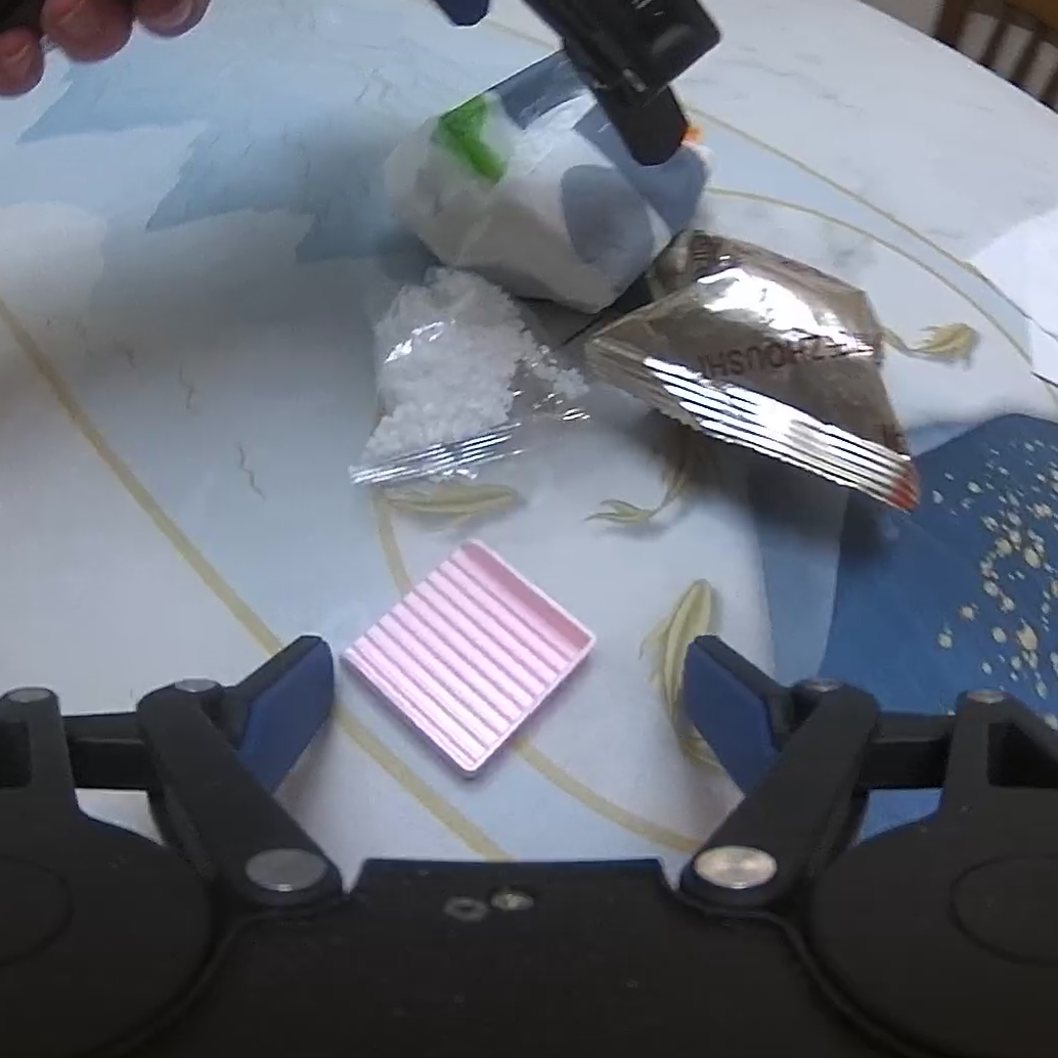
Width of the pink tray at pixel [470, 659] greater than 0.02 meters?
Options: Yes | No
Yes
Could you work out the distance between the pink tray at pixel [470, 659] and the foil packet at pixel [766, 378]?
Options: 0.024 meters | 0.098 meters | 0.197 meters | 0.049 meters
0.098 meters
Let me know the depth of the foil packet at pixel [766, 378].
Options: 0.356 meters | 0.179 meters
0.179 meters
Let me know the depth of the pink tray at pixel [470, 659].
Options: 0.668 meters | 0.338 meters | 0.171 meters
0.171 meters
